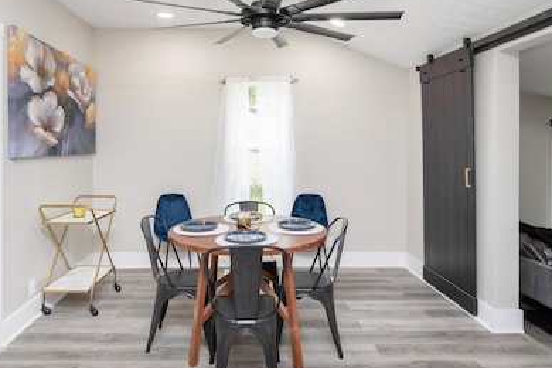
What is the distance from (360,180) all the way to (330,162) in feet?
1.33

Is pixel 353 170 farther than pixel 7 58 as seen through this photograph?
Yes

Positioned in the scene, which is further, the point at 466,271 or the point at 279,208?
the point at 279,208

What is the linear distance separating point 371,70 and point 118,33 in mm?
2918

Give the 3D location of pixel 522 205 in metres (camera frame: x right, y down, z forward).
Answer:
(3.14, 0.25, 5.33)

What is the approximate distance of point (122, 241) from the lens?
14.6ft

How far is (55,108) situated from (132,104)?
1162mm

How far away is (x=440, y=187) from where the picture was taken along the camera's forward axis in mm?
3876

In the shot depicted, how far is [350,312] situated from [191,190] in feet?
6.93

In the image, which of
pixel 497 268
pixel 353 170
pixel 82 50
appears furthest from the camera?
pixel 353 170

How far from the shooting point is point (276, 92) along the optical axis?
4391mm

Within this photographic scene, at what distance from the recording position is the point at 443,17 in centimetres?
309

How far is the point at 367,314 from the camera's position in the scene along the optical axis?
135 inches

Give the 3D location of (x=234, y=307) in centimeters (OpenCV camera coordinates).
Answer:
(-24, 69, 229)

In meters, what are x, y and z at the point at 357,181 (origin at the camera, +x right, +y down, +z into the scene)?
(0.92, -0.05, 4.64)

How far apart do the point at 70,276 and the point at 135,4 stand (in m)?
2.48

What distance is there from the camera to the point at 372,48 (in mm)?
4197

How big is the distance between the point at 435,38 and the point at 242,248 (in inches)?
107

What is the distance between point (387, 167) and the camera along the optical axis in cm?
466

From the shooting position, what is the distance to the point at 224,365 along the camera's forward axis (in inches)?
86.3

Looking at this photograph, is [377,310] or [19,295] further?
[377,310]

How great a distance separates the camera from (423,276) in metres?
4.29

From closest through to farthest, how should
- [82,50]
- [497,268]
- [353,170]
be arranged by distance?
[497,268], [82,50], [353,170]
